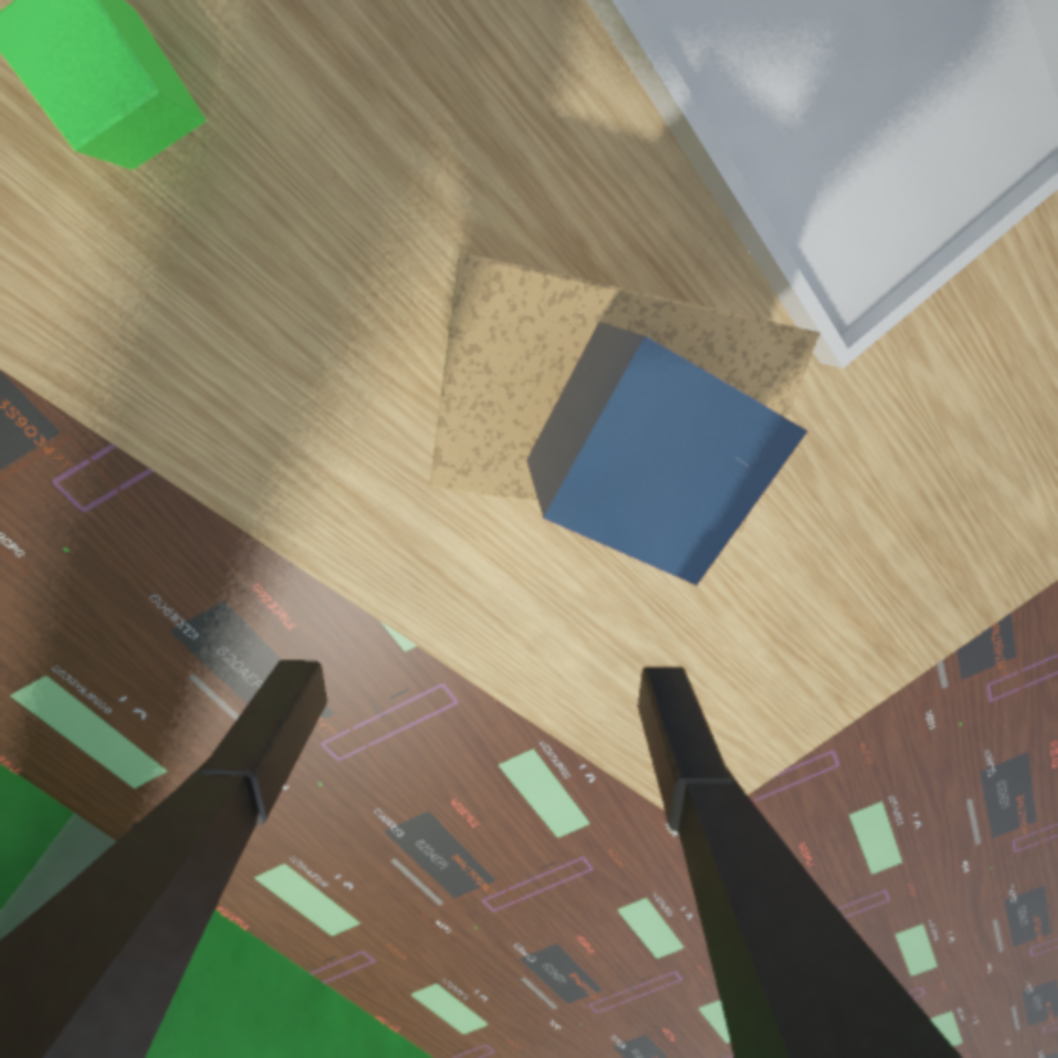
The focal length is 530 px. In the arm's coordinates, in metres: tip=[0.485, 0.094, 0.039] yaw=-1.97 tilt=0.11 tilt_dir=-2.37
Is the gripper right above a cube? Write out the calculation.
Cube: pixel (99, 76)
Spot straight below the gripper: (479, 502)
Offset right in the picture ≈ -0.090 m
Offset up in the picture ≈ 0.129 m
Picture right, in the arm's axes = (cos(yaw), sin(yaw)) = (cos(-1.97), sin(-1.97)) = (-0.389, -0.921)
Picture up, in the arm's axes = (-sin(yaw), cos(yaw)) = (0.921, -0.389)
Move = offset right · picture right + offset up · picture up = -0.090 · (-0.389, -0.921) + 0.129 · (0.921, -0.389) = (0.154, 0.033) m
Goal = tip + move = (0.485, 0.094) + (0.154, 0.033) = (0.639, 0.127) m
Distance to move = √(0.154² + 0.033²) = 0.157 m
Lined up (within 0.02 m)? 0.157 ≥ 0.02, so no
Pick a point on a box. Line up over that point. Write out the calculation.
Box: pixel (545, 341)
Spot straight below the gripper: (479, 502)
Offset right in the picture ≈ 0.018 m
Offset up in the picture ≈ 0.071 m
Picture right, in the arm's axes = (cos(yaw), sin(yaw)) = (cos(-1.97), sin(-1.97)) = (-0.389, -0.921)
Picture up, in the arm's axes = (-sin(yaw), cos(yaw)) = (0.921, -0.389)
Move = offset right · picture right + offset up · picture up = 0.018 · (-0.389, -0.921) + 0.071 · (0.921, -0.389) = (0.058, -0.044) m
Goal = tip + move = (0.485, 0.094) + (0.058, -0.044) = (0.543, 0.050) m
Distance to move = √(0.058² + (-0.044)²) = 0.073 m
Lined up before moving (within 0.02 m)? 0.073 ≥ 0.02, so no
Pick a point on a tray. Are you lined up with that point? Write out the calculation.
Tray: pixel (854, 136)
Spot straight below the gripper: (479, 502)
Offset right in the picture ≈ 0.127 m
Offset up in the picture ≈ 0.128 m
Picture right, in the arm's axes = (cos(yaw), sin(yaw)) = (cos(-1.97), sin(-1.97)) = (-0.389, -0.921)
Picture up, in the arm's axes = (-sin(yaw), cos(yaw)) = (0.921, -0.389)
Move = offset right · picture right + offset up · picture up = 0.127 · (-0.389, -0.921) + 0.128 · (0.921, -0.389) = (0.068, -0.167) m
Goal = tip + move = (0.485, 0.094) + (0.068, -0.167) = (0.553, -0.073) m
Distance to move = √(0.068² + (-0.167)²) = 0.180 m
Lined up (within 0.02 m)? 0.180 ≥ 0.02, so no
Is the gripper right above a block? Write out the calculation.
Block: pixel (656, 454)
Spot straight below the gripper: (479, 502)
Offset right in the picture ≈ 0.037 m
Offset up in the picture ≈ 0.052 m
Picture right, in the arm's axes = (cos(yaw), sin(yaw)) = (cos(-1.97), sin(-1.97)) = (-0.389, -0.921)
Picture up, in the arm's axes = (-sin(yaw), cos(yaw)) = (0.921, -0.389)
Move = offset right · picture right + offset up · picture up = 0.037 · (-0.389, -0.921) + 0.052 · (0.921, -0.389) = (0.033, -0.054) m
Goal = tip + move = (0.485, 0.094) + (0.033, -0.054) = (0.518, 0.040) m
Distance to move = √(0.033² + (-0.054)²) = 0.063 m
Lined up (within 0.02 m)? 0.063 ≥ 0.02, so no
